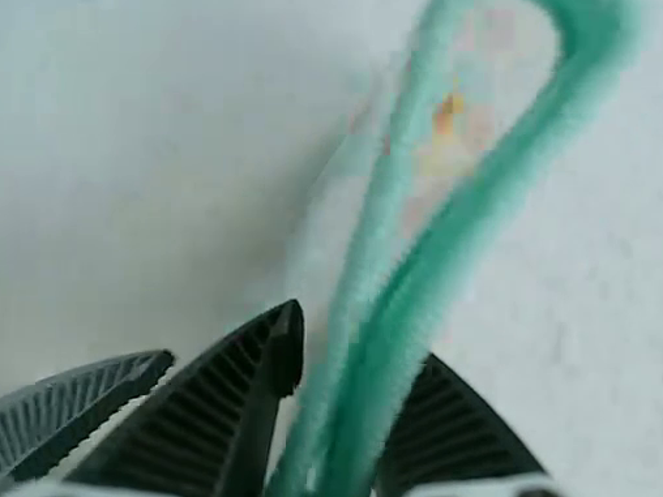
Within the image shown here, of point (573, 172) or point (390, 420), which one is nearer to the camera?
point (390, 420)

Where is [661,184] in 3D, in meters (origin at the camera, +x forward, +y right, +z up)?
(0.287, 0.161, 0.031)

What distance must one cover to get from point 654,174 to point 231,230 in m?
0.216

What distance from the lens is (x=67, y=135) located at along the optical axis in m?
0.332

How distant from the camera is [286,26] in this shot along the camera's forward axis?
318 mm

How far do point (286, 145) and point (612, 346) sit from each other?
0.631 ft

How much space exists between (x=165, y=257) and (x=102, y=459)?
0.786 ft

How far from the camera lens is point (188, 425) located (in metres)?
0.095

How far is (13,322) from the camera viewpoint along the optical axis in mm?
328

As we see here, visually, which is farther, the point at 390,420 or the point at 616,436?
the point at 616,436

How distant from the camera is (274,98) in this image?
0.317 m

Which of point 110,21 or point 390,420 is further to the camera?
point 110,21

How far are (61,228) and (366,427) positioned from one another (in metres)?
0.277

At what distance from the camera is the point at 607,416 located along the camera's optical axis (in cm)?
28.3

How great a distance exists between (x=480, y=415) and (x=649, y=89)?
0.258 metres

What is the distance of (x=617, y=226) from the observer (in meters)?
0.288

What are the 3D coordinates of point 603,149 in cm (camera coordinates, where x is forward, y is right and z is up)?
(29.2, 13.6, 4.9)

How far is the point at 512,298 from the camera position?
29.4cm

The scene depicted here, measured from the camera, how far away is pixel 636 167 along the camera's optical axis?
28.9cm

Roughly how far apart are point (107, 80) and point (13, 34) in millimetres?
65

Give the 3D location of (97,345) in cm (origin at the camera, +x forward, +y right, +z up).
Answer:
(32.1, -12.6, -5.2)
